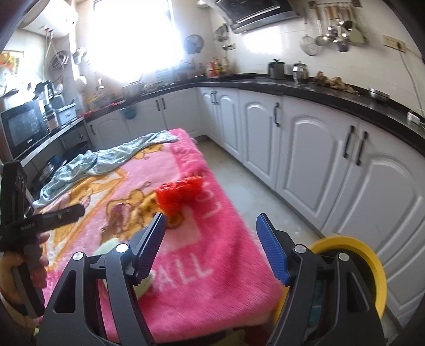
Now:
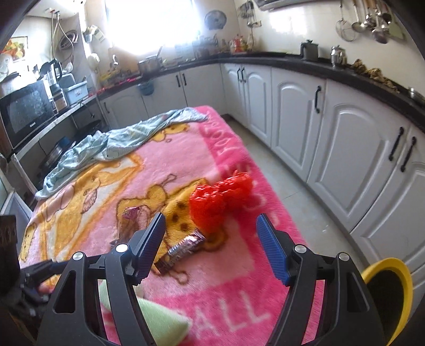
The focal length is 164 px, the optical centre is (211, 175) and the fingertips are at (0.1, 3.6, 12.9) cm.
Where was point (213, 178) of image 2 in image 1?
[176, 180]
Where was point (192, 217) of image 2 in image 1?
[158, 204]
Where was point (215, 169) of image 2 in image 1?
[178, 176]
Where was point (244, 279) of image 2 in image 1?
[193, 245]
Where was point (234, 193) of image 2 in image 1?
[187, 188]
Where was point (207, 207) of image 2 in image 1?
[167, 197]
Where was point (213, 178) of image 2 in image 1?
[175, 181]
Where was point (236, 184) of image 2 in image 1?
[189, 182]
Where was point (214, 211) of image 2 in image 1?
[172, 200]
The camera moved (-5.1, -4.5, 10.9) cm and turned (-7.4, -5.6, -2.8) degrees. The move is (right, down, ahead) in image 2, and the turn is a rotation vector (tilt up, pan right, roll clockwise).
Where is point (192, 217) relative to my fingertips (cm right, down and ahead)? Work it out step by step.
Match in image 1: (158, 204)
Lens distortion: small
Corrected for the turn = (158, 204) rotated by (7.4, 5.6, 2.8) degrees = (175, 180)
Disparity in y = 180 - 217 = -37 px
Pixels from centre = 180 - 175 = 5 px
Depth = (focal length · move down - pixels from centre · move ahead) / disparity = (164 · (-4.5) - 5 · 10.9) / (-37) = (-738 - 54.5) / (-37) = -792.5 / (-37) = 21.4 cm
Right of the camera ≈ -2.5 cm
Down from the camera ≈ 5.7 cm
From the fingertips = (right, down, depth) - fingertips = (-2.5, 5.7, 21.4) - (0.1, 3.6, 12.9) = (-2.6, 2.1, 8.5) cm
Between the fingers? no
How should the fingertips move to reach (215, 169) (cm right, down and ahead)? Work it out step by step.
Match in image 1: (178, 176)
Lens distortion: small
Corrected for the turn = (178, 176) rotated by (7.4, 5.6, 2.8) degrees = (195, 154)
Disparity in x = 195 - 215 = -20 px
Pixels from centre = 195 - 211 = -16 px
Depth = (focal length · move right - pixels from centre · move ahead) / disparity = (164 · (-5.1) - (-16) · 10.9) / (-20) = (-836.4 - (-174.4)) / (-20) = -662 / (-20) = 33.1 cm
Right of the camera = (x - centre x) · depth / focal length = (215 - 211) · 33.1 / 164 = 0.8 cm
Down from the camera = (y - centre y) · depth / focal length = (169 - 175) · 33.1 / 164 = -1.2 cm
From the fingertips = (right, down, depth) - fingertips = (0.8, -1.2, 33.1) - (0.1, 3.6, 12.9) = (0.7, -4.8, 20.2) cm
Between the fingers? no
